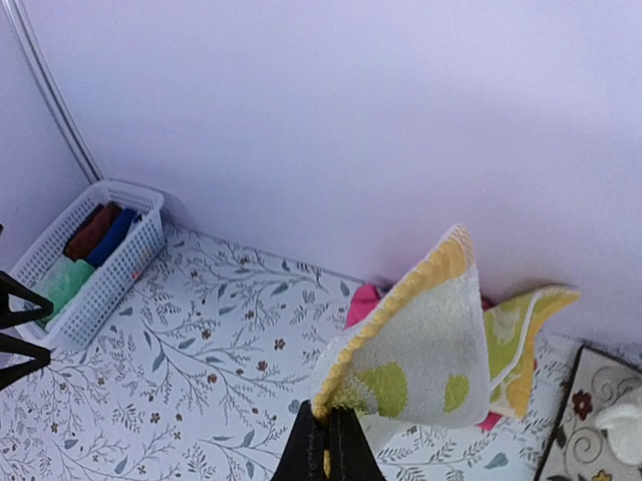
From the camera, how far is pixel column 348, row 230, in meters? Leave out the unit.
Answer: 0.451
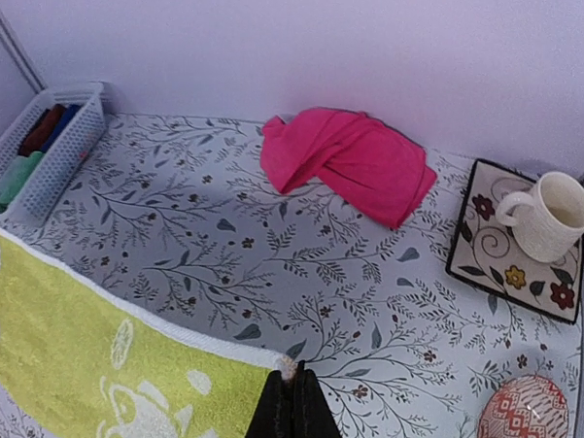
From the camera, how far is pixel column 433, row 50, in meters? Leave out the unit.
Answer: 0.362
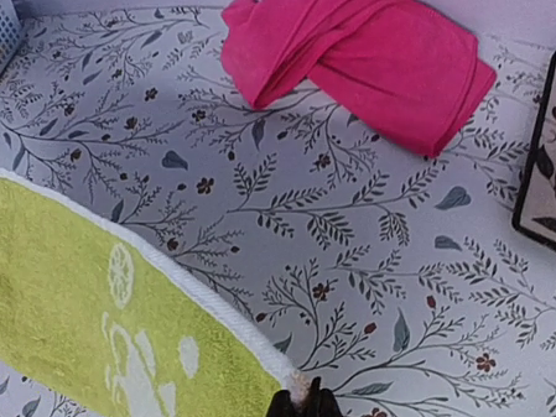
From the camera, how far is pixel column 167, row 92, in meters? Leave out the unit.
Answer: 0.436
